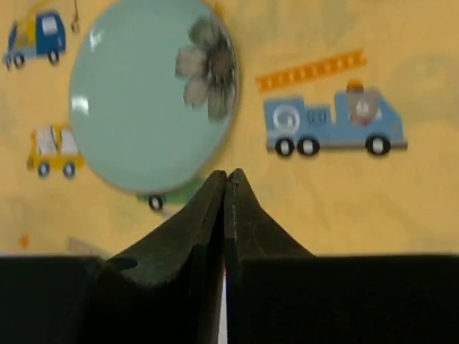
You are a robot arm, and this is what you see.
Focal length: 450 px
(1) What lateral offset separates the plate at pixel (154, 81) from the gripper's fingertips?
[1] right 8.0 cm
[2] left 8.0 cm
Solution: 2
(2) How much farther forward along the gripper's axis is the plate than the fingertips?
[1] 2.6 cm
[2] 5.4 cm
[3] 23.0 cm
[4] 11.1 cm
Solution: 3
